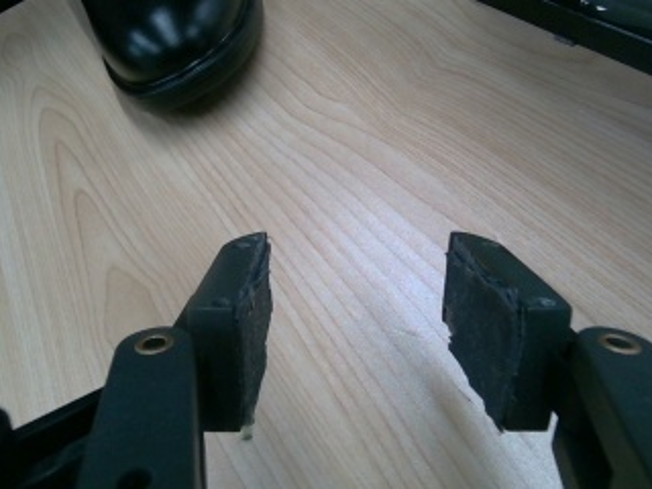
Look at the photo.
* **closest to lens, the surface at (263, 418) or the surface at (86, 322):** surface at (263, 418)
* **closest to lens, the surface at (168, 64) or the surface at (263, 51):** surface at (168, 64)
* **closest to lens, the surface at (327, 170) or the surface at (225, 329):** surface at (225, 329)
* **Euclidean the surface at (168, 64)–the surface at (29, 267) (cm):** 11.5
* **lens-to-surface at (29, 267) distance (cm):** 20.3
